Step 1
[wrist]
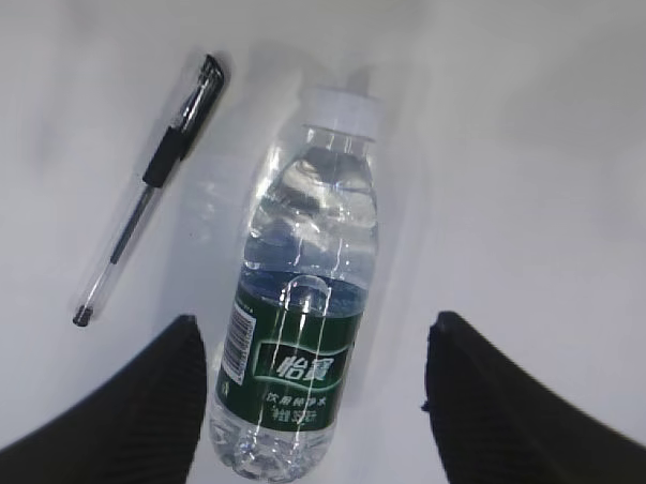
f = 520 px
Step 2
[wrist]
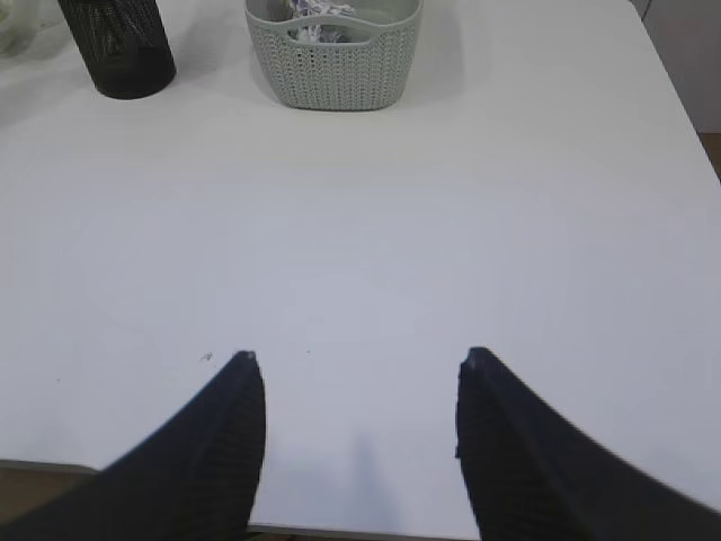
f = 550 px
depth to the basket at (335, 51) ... 45.5 centimeters
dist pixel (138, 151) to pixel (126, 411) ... 24.1 centimeters
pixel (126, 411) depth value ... 34.0 centimeters
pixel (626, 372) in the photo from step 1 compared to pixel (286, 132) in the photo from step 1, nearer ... Pixel (286, 132) in the photo from step 1
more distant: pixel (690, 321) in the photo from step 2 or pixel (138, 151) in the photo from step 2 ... Pixel (138, 151) in the photo from step 2
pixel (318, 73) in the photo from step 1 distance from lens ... 25.2 centimeters
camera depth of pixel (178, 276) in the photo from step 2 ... 40.2 centimeters
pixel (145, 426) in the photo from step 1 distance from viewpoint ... 8.2 centimeters
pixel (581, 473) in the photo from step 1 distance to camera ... 6.4 centimeters
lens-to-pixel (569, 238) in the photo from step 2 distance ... 42.3 centimeters
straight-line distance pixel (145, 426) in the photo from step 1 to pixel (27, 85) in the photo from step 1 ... 22.3 centimeters
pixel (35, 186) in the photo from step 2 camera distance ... 46.0 centimeters
